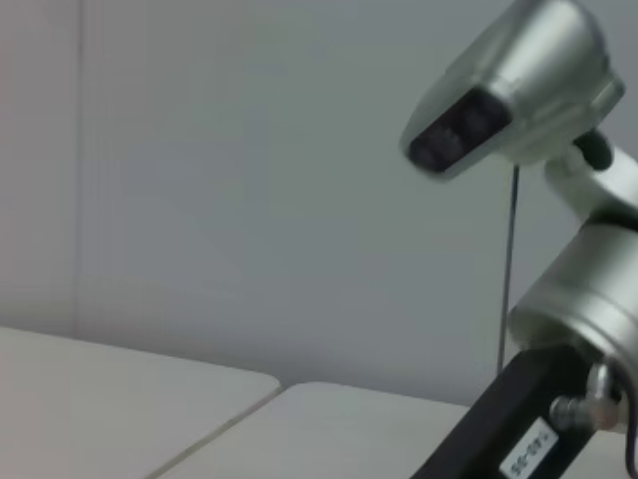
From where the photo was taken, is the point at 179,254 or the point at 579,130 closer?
the point at 579,130

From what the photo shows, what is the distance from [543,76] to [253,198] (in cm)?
48.2

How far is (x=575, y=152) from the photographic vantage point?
1.501 ft

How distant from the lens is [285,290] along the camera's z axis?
894 millimetres

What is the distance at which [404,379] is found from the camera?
2.865 feet

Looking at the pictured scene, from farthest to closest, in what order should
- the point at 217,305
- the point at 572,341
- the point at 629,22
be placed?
1. the point at 217,305
2. the point at 629,22
3. the point at 572,341

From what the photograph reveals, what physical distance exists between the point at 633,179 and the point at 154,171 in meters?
0.531

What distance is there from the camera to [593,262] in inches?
17.59

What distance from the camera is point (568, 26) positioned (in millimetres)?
432

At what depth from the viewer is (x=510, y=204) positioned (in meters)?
0.820

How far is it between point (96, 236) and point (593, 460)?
0.450 metres

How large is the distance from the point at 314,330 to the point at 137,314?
6.28 inches

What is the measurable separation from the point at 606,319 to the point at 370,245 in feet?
1.456

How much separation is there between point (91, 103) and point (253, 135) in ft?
0.482

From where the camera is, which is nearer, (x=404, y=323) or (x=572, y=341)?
(x=572, y=341)

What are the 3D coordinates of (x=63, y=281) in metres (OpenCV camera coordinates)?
(-0.221, 0.036, 0.962)

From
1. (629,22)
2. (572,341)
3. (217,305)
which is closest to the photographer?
(572,341)

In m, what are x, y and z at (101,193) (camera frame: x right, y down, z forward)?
(-0.183, -0.039, 0.933)

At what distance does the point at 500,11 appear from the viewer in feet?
2.606

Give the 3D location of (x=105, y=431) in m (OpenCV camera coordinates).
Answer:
(-0.142, 0.128, 0.746)

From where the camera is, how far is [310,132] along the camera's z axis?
861 millimetres

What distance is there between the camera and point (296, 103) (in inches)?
33.87
